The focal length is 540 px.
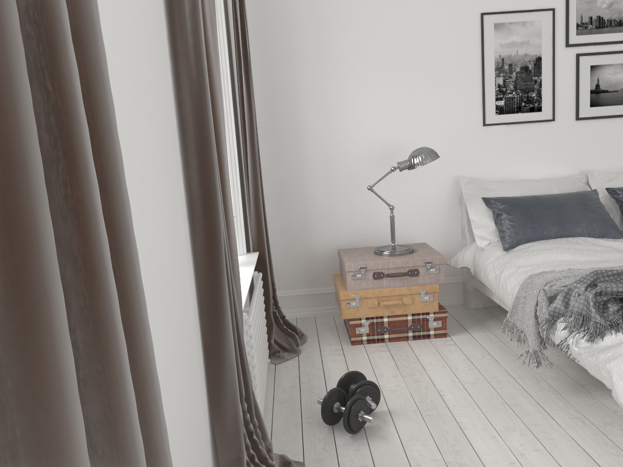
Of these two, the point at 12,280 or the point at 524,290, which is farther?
the point at 524,290

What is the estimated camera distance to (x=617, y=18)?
397 cm

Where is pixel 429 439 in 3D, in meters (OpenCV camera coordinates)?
(0.52, 0.91, 2.38)

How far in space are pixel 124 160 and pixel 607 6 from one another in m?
4.14

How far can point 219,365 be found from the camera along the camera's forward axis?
1.72 m

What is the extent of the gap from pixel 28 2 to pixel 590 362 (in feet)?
7.72

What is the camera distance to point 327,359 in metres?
3.34

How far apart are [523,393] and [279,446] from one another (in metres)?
1.27

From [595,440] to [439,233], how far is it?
2.10 m

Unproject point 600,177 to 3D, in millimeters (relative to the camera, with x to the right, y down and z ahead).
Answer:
(2142, -413, 4003)

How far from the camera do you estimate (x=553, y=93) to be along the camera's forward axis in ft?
13.2

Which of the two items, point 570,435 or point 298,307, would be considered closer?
point 570,435

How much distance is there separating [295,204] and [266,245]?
748mm

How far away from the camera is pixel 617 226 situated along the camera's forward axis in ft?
11.6

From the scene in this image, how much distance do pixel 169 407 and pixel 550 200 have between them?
315 cm

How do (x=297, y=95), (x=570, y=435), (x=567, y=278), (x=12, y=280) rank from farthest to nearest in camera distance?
1. (x=297, y=95)
2. (x=567, y=278)
3. (x=570, y=435)
4. (x=12, y=280)

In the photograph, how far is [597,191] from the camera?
156 inches

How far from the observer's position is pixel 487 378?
9.60 feet

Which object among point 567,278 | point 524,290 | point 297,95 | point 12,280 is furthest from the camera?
point 297,95

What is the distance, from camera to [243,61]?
329 centimetres

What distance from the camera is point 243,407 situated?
76.1 inches

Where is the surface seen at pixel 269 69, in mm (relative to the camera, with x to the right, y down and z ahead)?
(-303, -1198, 3927)

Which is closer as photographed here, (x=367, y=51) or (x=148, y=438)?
(x=148, y=438)
